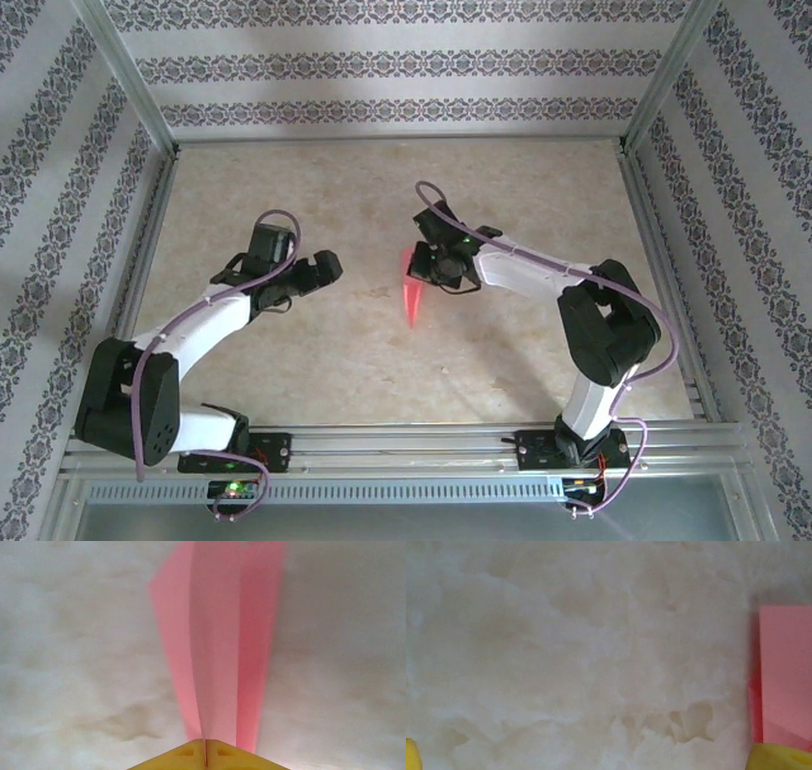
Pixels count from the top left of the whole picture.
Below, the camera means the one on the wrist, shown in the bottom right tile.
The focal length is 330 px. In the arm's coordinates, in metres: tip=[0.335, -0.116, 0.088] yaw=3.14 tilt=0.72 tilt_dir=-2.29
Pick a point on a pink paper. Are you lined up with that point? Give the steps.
Pink paper: pixel (803, 677)
Where the gripper would land if it went straight down: (505, 717)
Offset right in the picture ≈ 0.210 m
Offset up in the picture ≈ 0.015 m
Picture right, in the arm's axes = (cos(yaw), sin(yaw)) = (cos(3.14), sin(3.14)) = (-1.000, 0.002)
Picture up, in the arm's axes = (-sin(yaw), cos(yaw)) = (-0.002, -1.000)
Move = offset right · picture right + offset up · picture up = 0.210 · (-1.000, 0.002) + 0.015 · (-0.002, -1.000) = (-0.210, -0.015) m
Target = tip + move = (0.335, -0.116) + (-0.210, -0.015) = (0.125, -0.131) m
Distance to move = √((-0.210)² + (-0.015)²) = 0.211 m
Lined up (within 0.02 m)? 0.211 ≥ 0.02, so no
